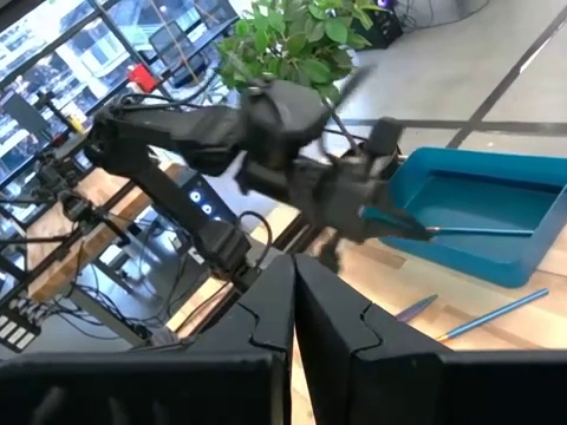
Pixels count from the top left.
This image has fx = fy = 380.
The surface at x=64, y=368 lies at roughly 0.03 m from the camera.
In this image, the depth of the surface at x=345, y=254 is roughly 0.71 m.
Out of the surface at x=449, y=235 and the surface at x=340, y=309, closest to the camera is the surface at x=340, y=309.
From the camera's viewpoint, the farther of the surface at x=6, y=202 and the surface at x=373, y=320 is the surface at x=6, y=202.
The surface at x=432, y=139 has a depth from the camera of 2.27 m.
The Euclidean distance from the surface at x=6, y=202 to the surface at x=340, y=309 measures 2.73 m.
